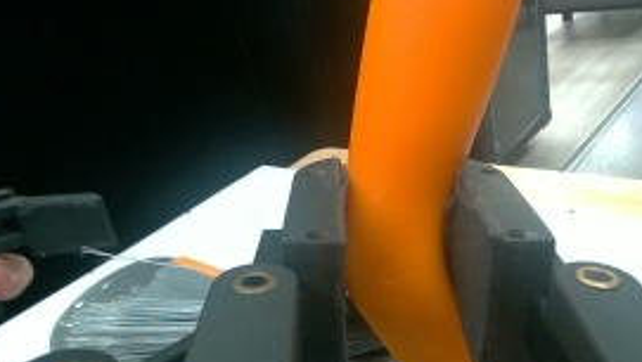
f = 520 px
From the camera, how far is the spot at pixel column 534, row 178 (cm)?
51.5

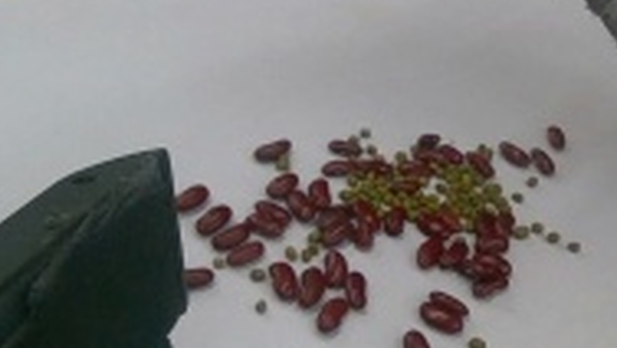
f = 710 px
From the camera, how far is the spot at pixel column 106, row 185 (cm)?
8.1

